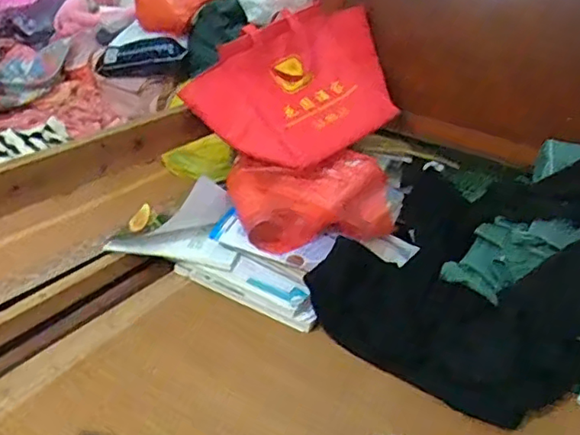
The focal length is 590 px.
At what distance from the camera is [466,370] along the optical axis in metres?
0.908

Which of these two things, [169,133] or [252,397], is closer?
[252,397]

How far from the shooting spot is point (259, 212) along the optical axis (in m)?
1.036

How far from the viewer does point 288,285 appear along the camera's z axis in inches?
39.65

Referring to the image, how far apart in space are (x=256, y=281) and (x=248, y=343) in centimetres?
11.9

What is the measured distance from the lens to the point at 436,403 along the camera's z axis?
868mm

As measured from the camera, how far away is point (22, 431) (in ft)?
2.507

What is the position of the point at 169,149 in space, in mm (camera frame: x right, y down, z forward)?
(-269, -150, 1309)

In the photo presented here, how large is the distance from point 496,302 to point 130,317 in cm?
61.0

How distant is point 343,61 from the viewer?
1.119 meters

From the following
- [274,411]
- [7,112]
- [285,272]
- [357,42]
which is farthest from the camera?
[7,112]

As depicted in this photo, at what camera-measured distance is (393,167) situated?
3.923 feet

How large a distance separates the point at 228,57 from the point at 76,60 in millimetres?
607

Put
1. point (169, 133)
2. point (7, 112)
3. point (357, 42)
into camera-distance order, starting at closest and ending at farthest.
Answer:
1. point (357, 42)
2. point (169, 133)
3. point (7, 112)

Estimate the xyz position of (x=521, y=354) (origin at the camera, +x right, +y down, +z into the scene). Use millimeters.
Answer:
(357, 211, 908)

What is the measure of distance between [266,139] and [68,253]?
16.67 inches

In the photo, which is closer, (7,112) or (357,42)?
(357,42)

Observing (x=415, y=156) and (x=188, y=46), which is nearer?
(x=415, y=156)

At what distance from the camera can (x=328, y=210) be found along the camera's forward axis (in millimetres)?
1057

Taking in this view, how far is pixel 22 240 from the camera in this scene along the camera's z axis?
1071mm

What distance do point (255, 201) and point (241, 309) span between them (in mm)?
189

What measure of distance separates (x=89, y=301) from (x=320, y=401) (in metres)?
0.431

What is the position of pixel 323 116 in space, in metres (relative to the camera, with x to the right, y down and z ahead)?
(0.063, -0.188, 1.098)
